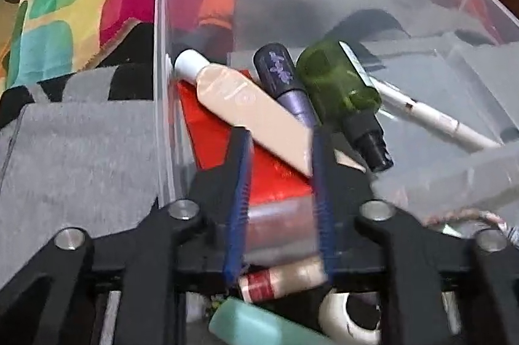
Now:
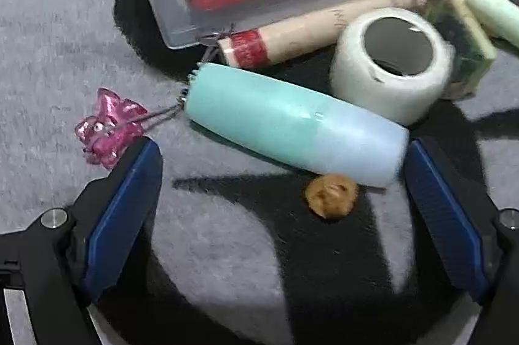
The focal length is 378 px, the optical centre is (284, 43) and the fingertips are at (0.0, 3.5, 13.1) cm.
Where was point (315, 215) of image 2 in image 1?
out of view
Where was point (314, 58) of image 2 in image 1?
[308, 292]
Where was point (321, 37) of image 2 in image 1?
[317, 283]
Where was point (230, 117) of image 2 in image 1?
[243, 340]
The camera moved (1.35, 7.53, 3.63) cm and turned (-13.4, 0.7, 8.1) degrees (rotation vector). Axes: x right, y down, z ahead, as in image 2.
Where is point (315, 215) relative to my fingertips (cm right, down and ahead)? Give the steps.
Same point in image 1: out of view, so can't triangulate
Estimated depth: about 10.8 cm
Right of the camera: about 1.0 cm
Down from the camera: about 5.3 cm
Offset = (right, down, depth) - fingertips = (1.0, 5.3, 10.8) - (0.0, 3.5, 13.1) = (1.0, 1.8, -2.3) cm
Is that point where the fingertips would close? maybe
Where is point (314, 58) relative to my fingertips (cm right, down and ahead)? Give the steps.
Same point in image 1: (308, 292)
Lens distortion: too large to triangulate
Estimated depth: about 14.6 cm
Right of the camera = (x - centre x) * depth / focal length = (314 - 284) * 14.6 / 378 = 1.2 cm
Down from the camera = (y - centre y) * depth / focal length = (58 - 43) * 14.6 / 378 = 0.6 cm
Offset = (right, down, depth) - fingertips = (1.2, 0.6, 14.6) - (0.0, 3.5, 13.1) = (1.2, -2.9, 1.5) cm
Is that point where the fingertips would close? no
